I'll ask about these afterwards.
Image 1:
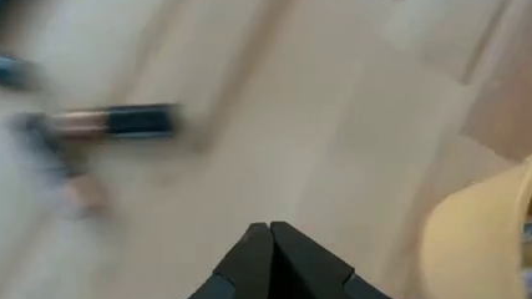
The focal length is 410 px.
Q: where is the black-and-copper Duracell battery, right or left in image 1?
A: Left
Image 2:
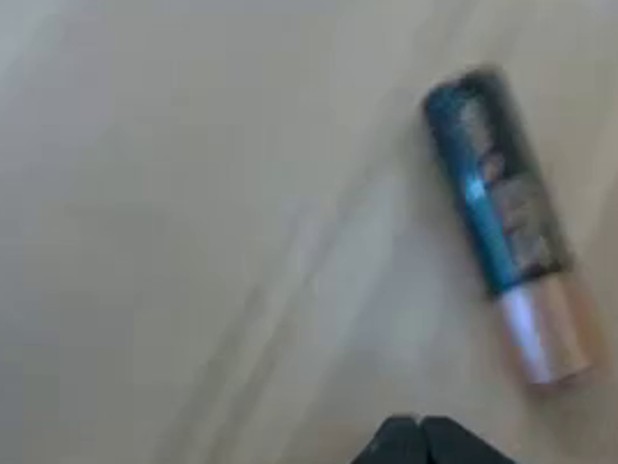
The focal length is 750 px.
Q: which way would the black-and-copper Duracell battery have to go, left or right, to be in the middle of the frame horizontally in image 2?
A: Left
